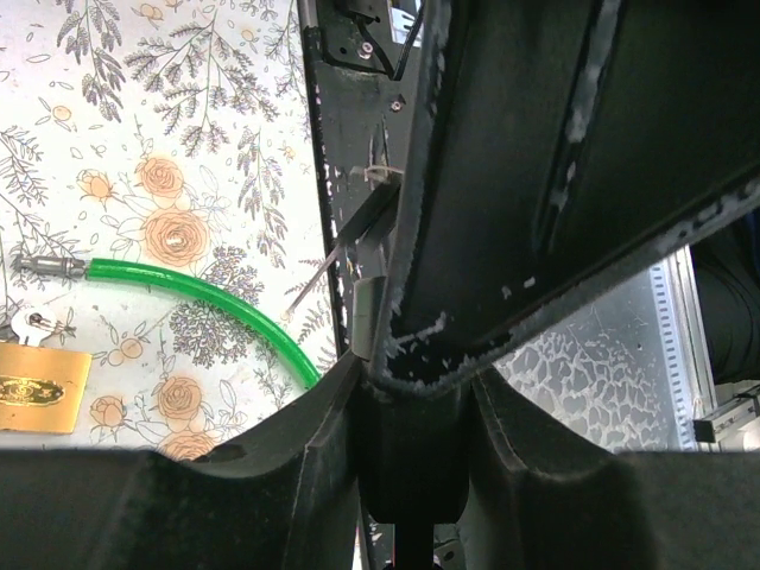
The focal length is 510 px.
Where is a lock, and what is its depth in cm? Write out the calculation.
Pixel: (17, 386)
Opposite edges: (13, 430), (18, 313)
Apparent size = √((18 - 13)² + (430 - 313)²) = 117 px
Actual size ≈ 6.4 cm
Distance = focal length × actual size / apparent size = 510 × 6.4 / 117 = 27.9 cm
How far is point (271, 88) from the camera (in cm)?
39.8
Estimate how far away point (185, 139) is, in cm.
35.4
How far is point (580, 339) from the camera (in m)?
0.572
